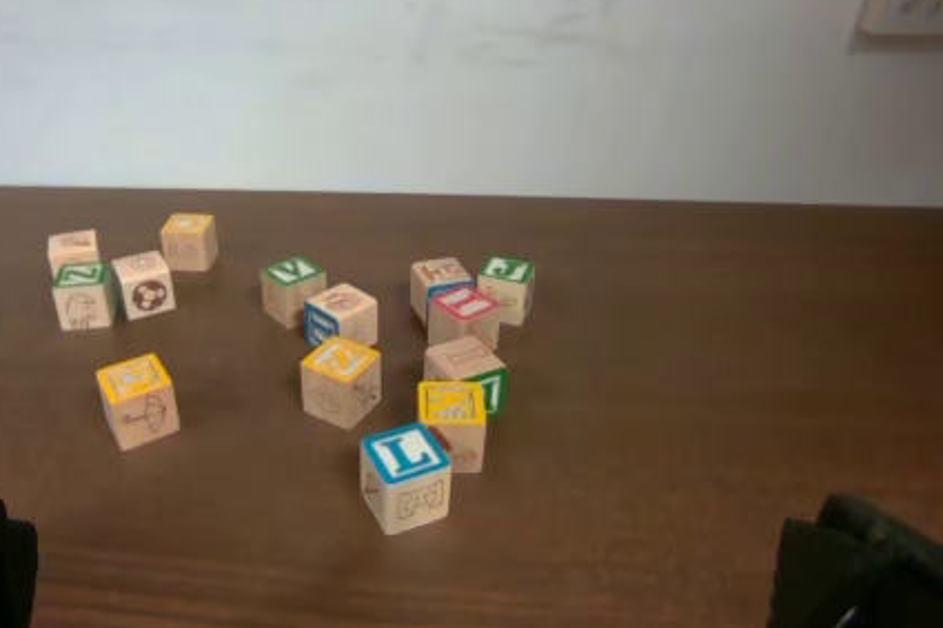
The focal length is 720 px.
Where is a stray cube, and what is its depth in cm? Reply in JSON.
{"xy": [407, 473], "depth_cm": 29.6}
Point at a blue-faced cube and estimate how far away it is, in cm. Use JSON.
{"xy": [342, 309], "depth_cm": 40.1}
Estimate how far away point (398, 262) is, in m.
0.517
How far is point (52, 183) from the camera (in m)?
0.650
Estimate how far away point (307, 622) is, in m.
0.271
